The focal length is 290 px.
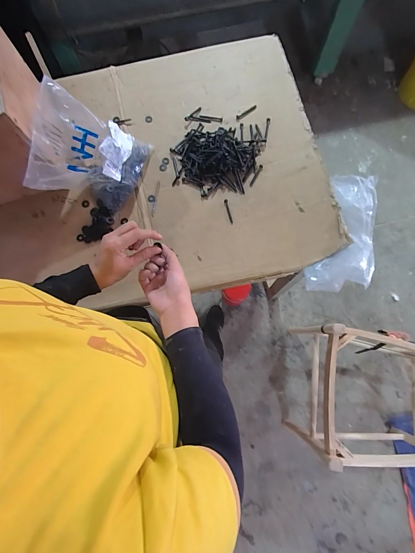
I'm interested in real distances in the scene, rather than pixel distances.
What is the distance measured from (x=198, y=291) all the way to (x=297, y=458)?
42.28 inches

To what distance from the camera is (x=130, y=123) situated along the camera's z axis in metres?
0.775

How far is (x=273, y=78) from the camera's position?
76.9cm

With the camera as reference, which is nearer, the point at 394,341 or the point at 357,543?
the point at 394,341

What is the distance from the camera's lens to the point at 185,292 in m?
0.469

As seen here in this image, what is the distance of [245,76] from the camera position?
31.11 inches

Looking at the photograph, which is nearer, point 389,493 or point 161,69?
point 161,69

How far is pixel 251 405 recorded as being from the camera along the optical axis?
1.345 m

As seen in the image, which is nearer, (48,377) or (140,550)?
(140,550)

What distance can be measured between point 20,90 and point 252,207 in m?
0.543

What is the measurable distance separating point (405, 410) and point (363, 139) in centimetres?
142.6

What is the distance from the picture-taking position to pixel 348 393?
1347 millimetres

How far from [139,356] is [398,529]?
1671mm

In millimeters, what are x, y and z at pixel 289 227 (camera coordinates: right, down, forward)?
(196, -118, 682)

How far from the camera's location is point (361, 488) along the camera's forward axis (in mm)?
1253

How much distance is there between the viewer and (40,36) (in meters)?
1.227

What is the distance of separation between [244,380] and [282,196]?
96.6cm

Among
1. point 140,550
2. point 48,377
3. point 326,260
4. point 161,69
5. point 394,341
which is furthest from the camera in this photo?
point 394,341

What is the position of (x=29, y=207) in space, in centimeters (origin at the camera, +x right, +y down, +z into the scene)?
(-44.6, -17.3, 71.5)

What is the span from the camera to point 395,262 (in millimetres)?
1444

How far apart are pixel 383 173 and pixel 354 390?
3.881 feet

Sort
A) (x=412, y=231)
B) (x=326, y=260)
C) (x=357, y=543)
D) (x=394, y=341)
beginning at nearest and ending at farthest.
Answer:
(x=326, y=260) → (x=394, y=341) → (x=357, y=543) → (x=412, y=231)

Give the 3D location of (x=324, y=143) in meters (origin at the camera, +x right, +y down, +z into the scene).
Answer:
(0.672, -0.764, 1.638)
